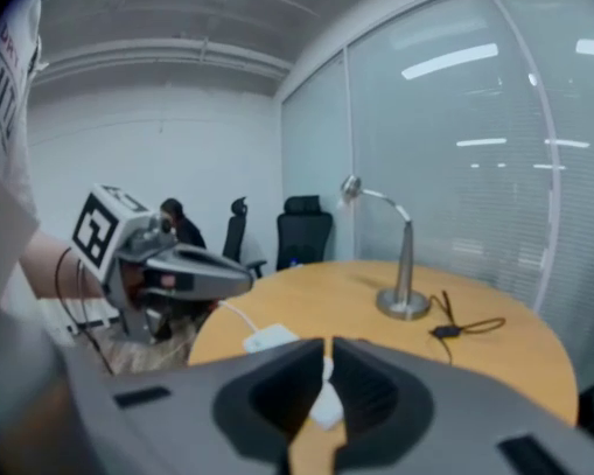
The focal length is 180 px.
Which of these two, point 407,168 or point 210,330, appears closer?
point 210,330

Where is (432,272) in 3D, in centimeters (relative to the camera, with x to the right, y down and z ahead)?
(62.2, 15.4, 65.6)

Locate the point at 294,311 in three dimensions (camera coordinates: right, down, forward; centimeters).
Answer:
(-1.0, 20.3, 46.4)

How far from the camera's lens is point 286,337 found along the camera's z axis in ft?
1.054

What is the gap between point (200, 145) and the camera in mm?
1826

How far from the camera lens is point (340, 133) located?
3.968 ft

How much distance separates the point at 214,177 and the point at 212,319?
185.5 cm

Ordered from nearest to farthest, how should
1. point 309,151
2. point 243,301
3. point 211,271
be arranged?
1. point 211,271
2. point 243,301
3. point 309,151

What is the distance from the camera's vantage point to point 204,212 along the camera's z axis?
188.4 cm

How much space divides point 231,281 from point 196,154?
2.196m

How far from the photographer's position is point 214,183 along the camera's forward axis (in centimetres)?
190.6

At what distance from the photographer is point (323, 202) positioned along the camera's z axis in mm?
1469

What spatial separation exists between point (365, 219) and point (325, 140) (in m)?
0.775

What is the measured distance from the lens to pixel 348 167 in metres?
1.179

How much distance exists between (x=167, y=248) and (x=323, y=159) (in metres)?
1.436

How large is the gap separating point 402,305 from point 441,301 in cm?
17.2

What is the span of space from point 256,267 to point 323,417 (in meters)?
1.261

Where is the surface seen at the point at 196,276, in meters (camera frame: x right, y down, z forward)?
(-0.094, 0.034, 0.154)

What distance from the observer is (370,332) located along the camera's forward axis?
1.110 feet

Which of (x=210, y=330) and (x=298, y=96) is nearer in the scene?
(x=210, y=330)

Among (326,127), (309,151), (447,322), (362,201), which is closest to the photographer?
(447,322)

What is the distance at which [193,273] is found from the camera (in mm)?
152

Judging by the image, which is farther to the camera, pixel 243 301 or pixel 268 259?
pixel 268 259
